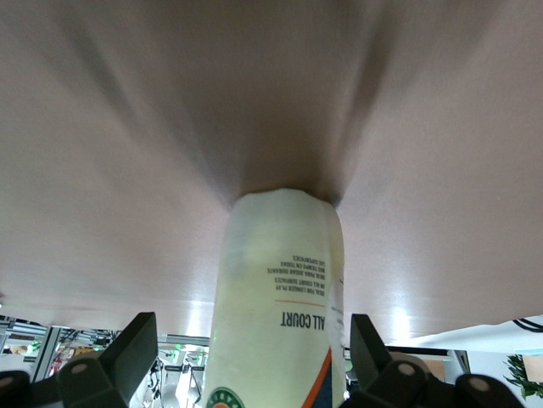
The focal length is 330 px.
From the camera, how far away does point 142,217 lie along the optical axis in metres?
0.241

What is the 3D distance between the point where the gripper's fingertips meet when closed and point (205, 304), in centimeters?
42.2

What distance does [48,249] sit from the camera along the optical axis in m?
0.328

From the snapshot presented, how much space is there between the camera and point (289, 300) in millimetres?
154

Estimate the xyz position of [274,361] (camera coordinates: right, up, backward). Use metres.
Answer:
(0.000, -0.067, -0.142)

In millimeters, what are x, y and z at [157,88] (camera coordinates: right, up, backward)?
(-46, 46, -128)

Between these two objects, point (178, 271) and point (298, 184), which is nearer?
point (298, 184)

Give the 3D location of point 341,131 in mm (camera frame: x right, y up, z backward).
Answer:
(29, 33, -144)

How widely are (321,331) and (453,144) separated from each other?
0.341 ft

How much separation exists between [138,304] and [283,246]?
1.745 ft

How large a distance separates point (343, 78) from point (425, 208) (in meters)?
0.120

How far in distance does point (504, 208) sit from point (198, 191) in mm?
186

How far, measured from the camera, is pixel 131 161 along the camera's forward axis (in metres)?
0.176

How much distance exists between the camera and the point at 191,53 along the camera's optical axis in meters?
0.112

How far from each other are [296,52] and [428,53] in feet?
0.142

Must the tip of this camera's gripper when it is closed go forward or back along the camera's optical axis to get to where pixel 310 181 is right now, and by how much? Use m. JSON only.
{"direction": "forward", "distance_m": 0.019}

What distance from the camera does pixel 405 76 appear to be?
115 mm

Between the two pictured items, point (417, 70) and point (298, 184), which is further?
point (298, 184)

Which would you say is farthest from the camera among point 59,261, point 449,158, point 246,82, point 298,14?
point 59,261

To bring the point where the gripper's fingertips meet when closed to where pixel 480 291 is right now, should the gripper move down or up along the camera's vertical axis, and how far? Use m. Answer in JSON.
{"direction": "down", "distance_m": 0.034}

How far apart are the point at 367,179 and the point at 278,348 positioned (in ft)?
0.317

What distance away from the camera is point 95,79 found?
0.125 meters

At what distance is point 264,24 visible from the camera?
0.101 metres

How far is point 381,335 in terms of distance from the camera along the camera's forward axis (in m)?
0.825

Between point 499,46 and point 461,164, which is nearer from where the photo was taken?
point 499,46

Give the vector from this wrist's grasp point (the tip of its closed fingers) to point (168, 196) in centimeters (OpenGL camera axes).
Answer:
(-5.7, 6.9, -4.5)

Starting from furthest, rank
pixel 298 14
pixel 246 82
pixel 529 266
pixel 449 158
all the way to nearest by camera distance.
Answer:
1. pixel 529 266
2. pixel 449 158
3. pixel 246 82
4. pixel 298 14
